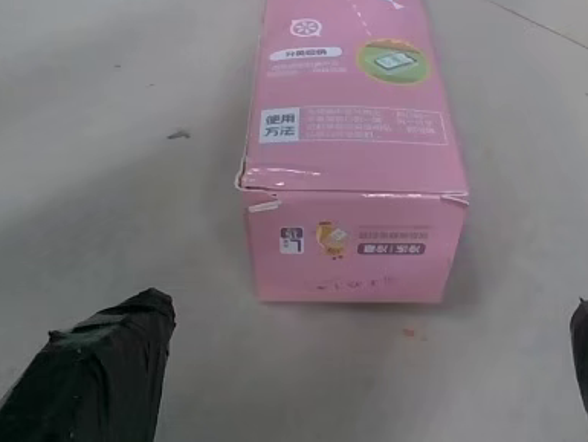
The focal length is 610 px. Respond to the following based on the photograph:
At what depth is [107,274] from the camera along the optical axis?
17.4cm

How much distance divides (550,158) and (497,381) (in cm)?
10.2

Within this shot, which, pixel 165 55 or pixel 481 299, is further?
pixel 165 55

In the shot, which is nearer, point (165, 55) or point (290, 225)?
point (290, 225)

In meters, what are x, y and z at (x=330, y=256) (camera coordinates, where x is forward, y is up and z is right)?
(0.156, -0.009, 0.010)

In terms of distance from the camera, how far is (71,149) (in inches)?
8.37

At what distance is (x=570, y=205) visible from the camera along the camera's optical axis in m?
0.205

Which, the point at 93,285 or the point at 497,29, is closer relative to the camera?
the point at 93,285

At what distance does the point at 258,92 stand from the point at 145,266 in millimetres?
59

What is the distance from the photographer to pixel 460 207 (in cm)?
14.1

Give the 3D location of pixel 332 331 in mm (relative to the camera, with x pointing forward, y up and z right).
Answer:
(162, -30, 10)

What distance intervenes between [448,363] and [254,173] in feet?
0.234

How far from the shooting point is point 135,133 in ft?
0.726

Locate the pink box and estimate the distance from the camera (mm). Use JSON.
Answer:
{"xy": [353, 129], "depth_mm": 156}

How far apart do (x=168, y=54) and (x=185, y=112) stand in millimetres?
41

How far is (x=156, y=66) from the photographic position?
25.1cm

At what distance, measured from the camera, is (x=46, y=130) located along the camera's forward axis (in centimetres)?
21.9

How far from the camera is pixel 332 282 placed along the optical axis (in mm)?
163
